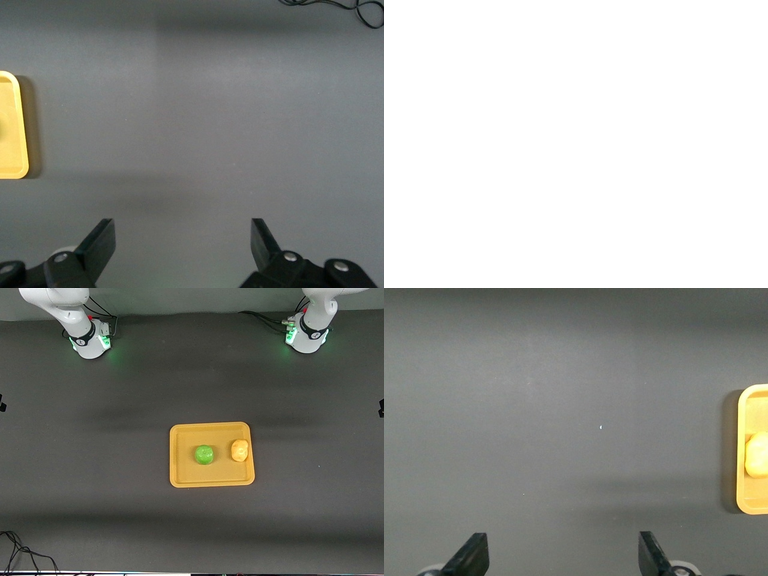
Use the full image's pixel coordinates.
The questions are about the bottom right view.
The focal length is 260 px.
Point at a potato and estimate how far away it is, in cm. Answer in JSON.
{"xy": [764, 454], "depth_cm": 49.6}
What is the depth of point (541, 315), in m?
0.51
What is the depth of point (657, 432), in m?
0.54
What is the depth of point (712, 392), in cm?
52.8
